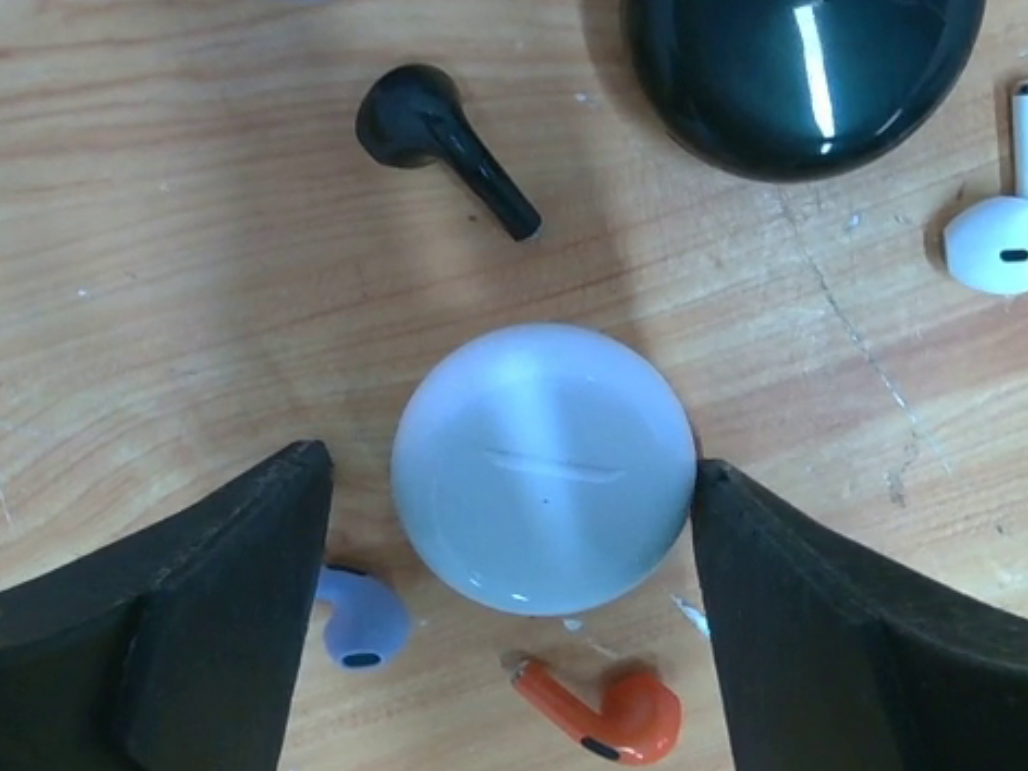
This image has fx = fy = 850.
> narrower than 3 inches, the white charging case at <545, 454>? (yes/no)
yes
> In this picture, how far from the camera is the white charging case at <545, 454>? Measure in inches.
5.0 inches or so.
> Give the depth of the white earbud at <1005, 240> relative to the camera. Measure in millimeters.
Close to 130 millimeters.
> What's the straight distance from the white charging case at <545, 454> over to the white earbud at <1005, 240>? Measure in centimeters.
Looks like 7.8 centimeters.
